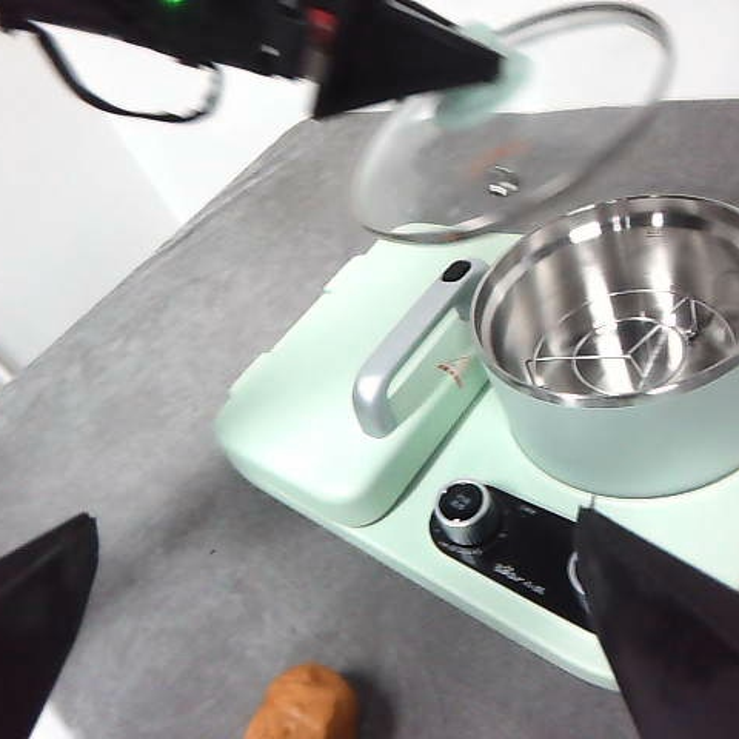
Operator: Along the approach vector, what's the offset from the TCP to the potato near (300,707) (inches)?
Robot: Roughly 7.2 in
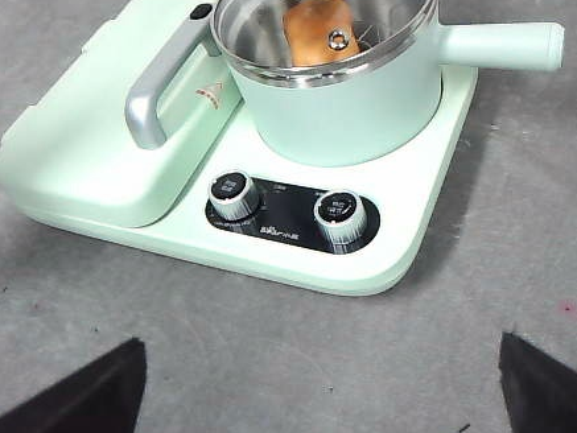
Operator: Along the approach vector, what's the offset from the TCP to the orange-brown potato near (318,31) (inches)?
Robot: Roughly 12.6 in
